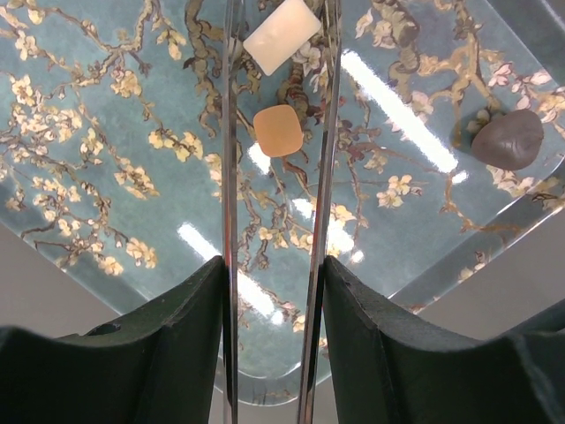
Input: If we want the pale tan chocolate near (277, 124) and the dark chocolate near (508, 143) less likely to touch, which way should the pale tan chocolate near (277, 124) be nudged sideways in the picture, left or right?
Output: left
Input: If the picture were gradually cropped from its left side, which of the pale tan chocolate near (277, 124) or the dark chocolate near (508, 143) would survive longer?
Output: the dark chocolate
